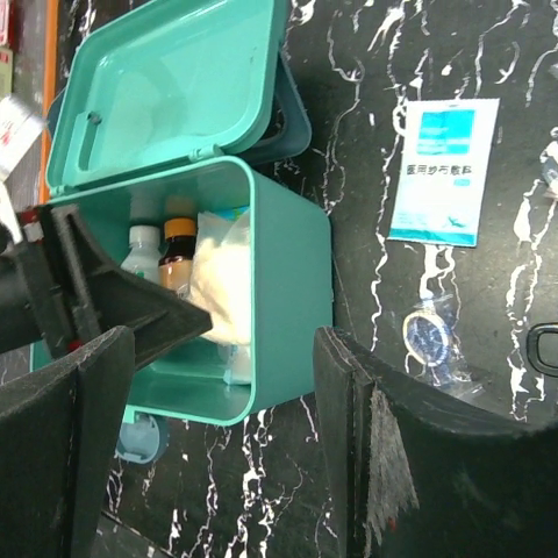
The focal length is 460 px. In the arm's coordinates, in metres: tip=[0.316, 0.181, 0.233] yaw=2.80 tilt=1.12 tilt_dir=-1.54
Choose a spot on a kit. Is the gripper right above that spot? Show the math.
Kit: at (287, 291)
Spot straight below the gripper: (400, 335)
Gap right in the image ≈ -0.050 m
Gap up in the image ≈ 0.028 m
Image right, in the arm's axes = (cos(yaw), sin(yaw)) = (cos(2.80), sin(2.80)) = (-0.942, 0.335)
Image up, in the arm's axes = (-sin(yaw), cos(yaw)) = (-0.335, -0.942)
Move = gap right × image right + gap up × image up = -0.050 × (-0.942, 0.335) + 0.028 × (-0.335, -0.942) = (0.038, -0.043) m
Target = tip + move = (0.316, 0.181) + (0.038, -0.043) = (0.354, 0.138) m
Length of the move = √(0.038² + (-0.043)²) = 0.057 m
Lined up (within 0.02 m)? 0.057 ≥ 0.02, so no
